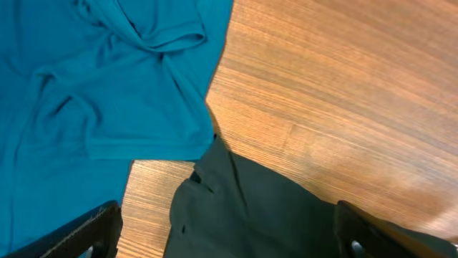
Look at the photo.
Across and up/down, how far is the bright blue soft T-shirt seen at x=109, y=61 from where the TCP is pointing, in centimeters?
About 14.6 cm left and 2.3 cm up.
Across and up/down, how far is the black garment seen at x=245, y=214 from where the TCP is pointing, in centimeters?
About 2.3 cm right and 17.0 cm down.
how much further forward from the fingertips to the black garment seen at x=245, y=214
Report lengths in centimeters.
16.1 cm along the approach axis.
